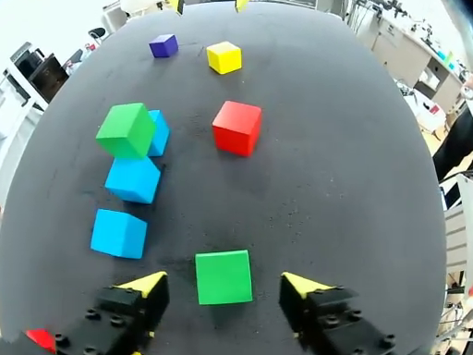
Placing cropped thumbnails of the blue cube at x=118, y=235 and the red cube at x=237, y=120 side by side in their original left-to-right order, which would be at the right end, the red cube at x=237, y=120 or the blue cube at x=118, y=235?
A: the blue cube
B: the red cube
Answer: B
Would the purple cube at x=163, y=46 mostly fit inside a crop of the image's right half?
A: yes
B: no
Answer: B
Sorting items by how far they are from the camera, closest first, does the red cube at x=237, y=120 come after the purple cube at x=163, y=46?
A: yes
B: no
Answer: B
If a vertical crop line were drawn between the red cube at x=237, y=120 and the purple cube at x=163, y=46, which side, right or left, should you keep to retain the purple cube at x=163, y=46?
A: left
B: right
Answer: A
